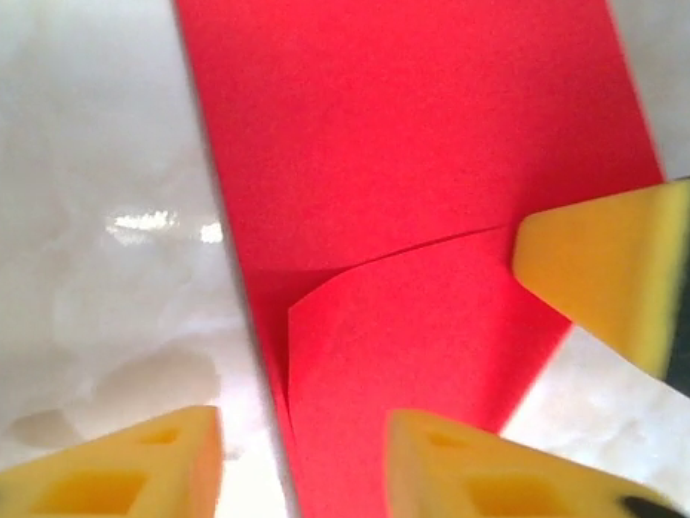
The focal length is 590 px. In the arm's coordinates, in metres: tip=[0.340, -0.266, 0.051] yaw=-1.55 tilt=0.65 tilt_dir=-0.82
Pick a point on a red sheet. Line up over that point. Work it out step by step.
Red sheet: at (399, 86)
Going straight down, the gripper lands at: (227, 381)
Gap right in the picture ≈ 0.039 m
Gap up in the picture ≈ 0.064 m
Picture right, in the arm's axes = (cos(yaw), sin(yaw)) = (cos(-1.55), sin(-1.55)) = (0.021, -1.000)
Picture up, in the arm's axes = (-sin(yaw), cos(yaw)) = (1.000, 0.021)
Move = gap right × picture right + gap up × picture up = 0.039 × (0.021, -1.000) + 0.064 × (1.000, 0.021) = (0.065, -0.038) m
Goal = tip + move = (0.340, -0.266) + (0.065, -0.038) = (0.405, -0.304) m
Distance to move = √(0.065² + (-0.038)²) = 0.075 m
Lined up before the move (within 0.02 m)? 0.075 ≥ 0.02, so no
